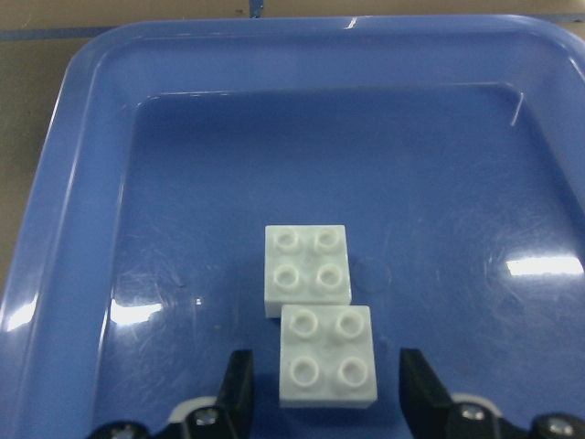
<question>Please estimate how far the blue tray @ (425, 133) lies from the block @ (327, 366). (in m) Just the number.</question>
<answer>0.139</answer>
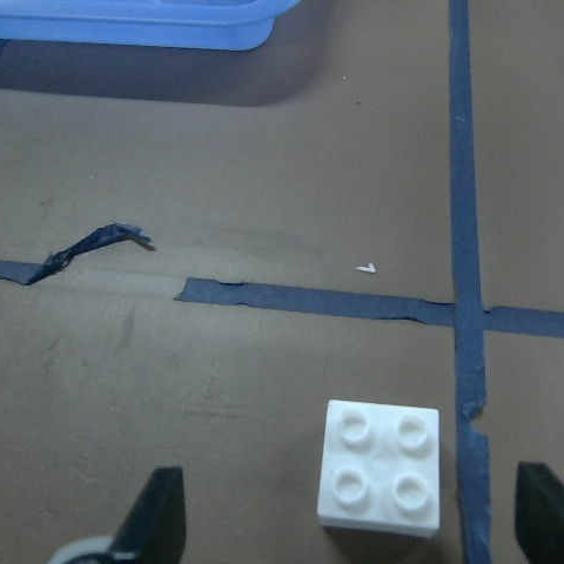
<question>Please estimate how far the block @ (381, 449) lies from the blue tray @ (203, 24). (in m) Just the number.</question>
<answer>0.194</answer>
